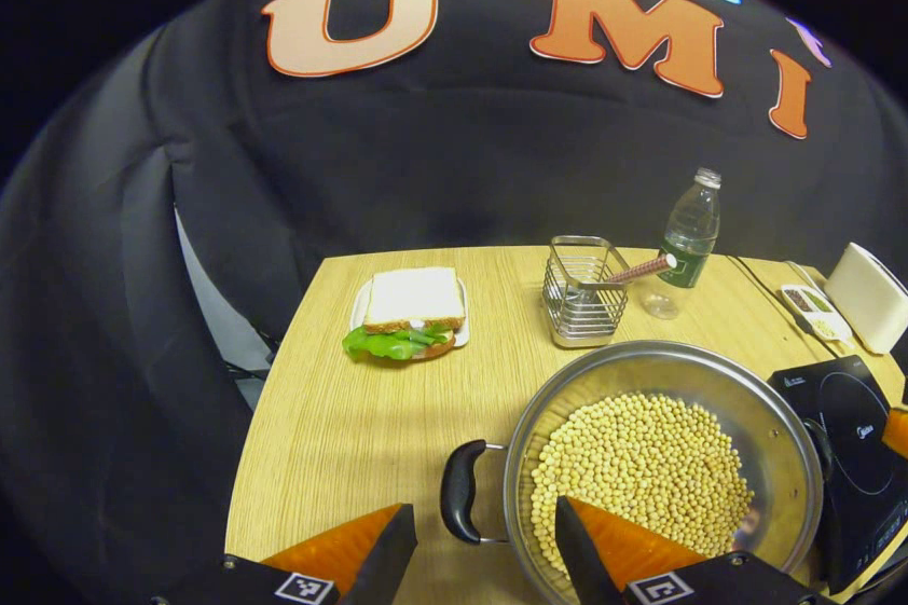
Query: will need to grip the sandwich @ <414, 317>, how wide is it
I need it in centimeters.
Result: 9.0 centimeters
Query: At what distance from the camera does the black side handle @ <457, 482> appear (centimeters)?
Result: 18.2 centimeters
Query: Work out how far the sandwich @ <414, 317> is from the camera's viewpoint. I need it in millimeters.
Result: 298 millimeters
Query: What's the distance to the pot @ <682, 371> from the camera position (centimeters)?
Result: 26.2 centimeters
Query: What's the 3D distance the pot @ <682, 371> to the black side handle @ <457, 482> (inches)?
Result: 8.5 inches
